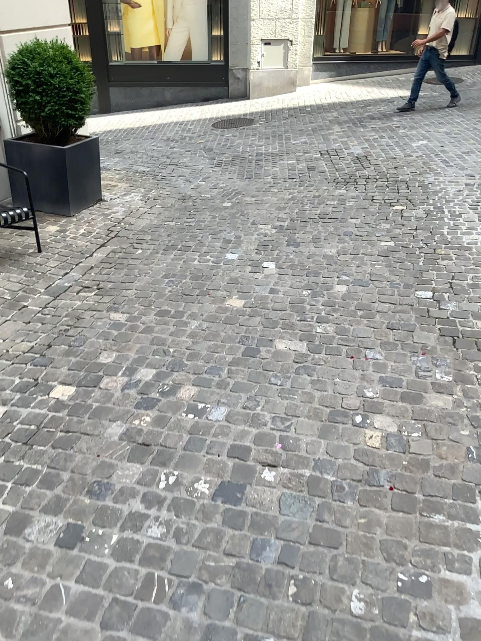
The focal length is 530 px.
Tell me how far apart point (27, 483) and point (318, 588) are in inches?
44.4

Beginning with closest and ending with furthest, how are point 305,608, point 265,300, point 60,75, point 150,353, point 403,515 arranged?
point 305,608
point 403,515
point 150,353
point 265,300
point 60,75

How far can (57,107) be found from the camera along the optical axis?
4.48 m

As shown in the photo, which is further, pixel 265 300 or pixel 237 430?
pixel 265 300

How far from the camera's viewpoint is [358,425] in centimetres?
222

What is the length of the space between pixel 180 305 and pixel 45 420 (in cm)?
119

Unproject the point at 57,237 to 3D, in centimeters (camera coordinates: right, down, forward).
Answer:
(-150, -63, 440)

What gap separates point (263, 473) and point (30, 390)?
4.07 feet

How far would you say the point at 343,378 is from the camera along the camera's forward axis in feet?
8.28

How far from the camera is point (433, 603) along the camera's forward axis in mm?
1527

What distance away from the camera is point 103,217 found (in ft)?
15.8

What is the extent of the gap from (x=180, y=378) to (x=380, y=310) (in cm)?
126

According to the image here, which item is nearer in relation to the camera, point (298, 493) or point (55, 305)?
point (298, 493)

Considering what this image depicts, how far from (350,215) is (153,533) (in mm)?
3542

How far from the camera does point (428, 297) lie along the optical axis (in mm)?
3191

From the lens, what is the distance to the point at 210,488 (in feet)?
6.38

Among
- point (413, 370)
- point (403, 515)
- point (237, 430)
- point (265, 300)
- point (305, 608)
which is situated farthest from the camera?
point (265, 300)

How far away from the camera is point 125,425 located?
2281 mm

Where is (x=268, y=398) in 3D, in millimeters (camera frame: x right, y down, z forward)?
(130, 384, 2416)

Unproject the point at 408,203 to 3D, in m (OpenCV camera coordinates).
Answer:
(1.55, -1.02, 4.89)

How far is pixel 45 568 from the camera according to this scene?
1676mm

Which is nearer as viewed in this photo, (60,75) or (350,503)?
(350,503)

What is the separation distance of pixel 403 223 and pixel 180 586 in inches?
141
